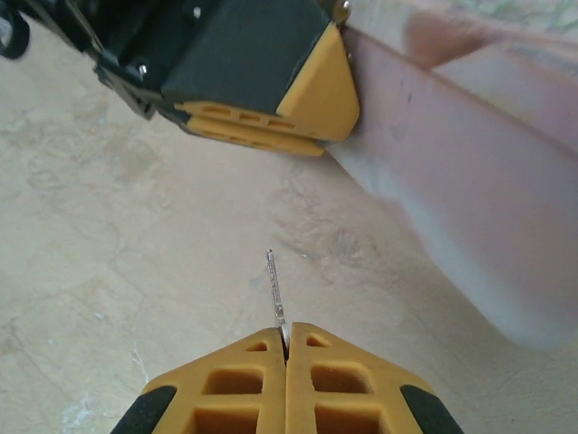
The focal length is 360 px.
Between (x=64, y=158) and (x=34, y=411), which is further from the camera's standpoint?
(x=64, y=158)

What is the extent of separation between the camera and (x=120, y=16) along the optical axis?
0.325ft

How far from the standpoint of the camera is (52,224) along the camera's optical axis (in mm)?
296

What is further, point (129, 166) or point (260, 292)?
point (129, 166)

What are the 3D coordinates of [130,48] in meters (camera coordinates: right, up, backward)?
(-0.046, 0.049, -0.103)

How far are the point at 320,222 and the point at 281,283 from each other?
0.046m

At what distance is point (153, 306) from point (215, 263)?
0.160ft

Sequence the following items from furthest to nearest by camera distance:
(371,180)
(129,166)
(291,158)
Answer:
(129,166) > (291,158) > (371,180)

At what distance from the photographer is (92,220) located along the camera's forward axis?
0.287m

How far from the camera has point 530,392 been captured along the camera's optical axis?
159 millimetres

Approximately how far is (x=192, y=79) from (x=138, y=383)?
184mm

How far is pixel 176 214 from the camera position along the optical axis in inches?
10.54

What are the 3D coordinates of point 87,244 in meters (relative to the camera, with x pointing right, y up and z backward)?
(-0.157, -0.022, -0.275)

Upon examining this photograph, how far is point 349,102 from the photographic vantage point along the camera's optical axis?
0.407 feet

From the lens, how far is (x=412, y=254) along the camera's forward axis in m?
0.205

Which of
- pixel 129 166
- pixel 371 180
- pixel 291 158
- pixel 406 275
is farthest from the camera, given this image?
pixel 129 166

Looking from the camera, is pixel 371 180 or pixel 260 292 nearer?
pixel 371 180

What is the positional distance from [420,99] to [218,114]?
7.0 centimetres

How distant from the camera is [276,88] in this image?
107mm

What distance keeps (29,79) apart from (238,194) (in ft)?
1.208

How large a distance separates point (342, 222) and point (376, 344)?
0.249 feet

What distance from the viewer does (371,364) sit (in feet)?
0.237

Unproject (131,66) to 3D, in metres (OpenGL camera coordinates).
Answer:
(-0.046, 0.044, -0.104)
